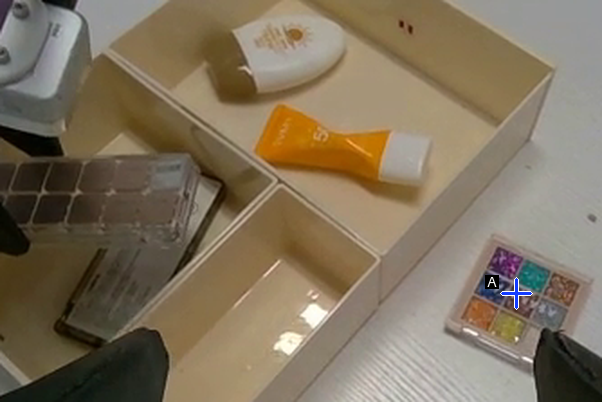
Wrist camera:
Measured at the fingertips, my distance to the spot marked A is 30.2 centimetres.
